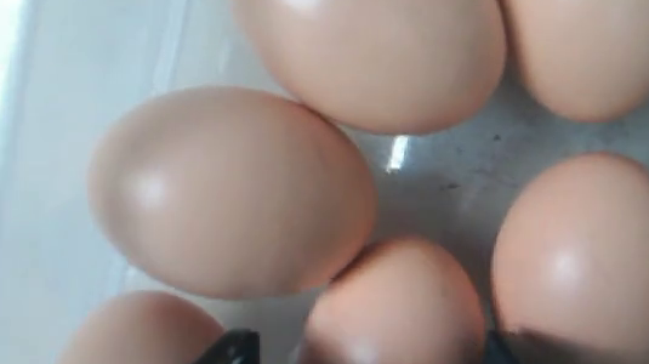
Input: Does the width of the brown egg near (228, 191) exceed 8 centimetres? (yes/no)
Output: no
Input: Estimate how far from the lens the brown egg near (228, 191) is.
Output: Looks like 10.4 centimetres.
